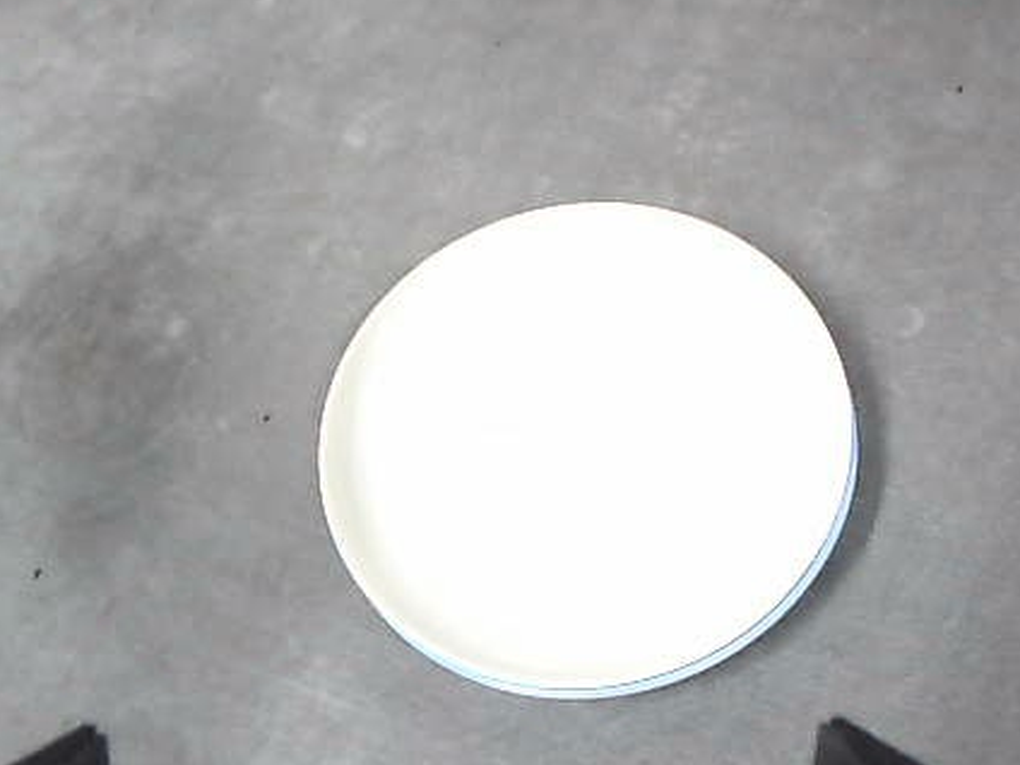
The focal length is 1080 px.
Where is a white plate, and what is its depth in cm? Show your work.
Pixel: (590, 441)
Endpoints: (347, 571), (829, 330)
Apparent span = √((829 - 347)² + (571 - 330)²) = 539 px
Actual span ≈ 20.7 cm
Distance from the camera = focal length × actual span / apparent span = 1080 × 20.7 / 539 = 41.5 cm
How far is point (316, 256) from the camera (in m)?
0.529
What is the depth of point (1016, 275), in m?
0.436
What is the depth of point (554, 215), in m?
0.478
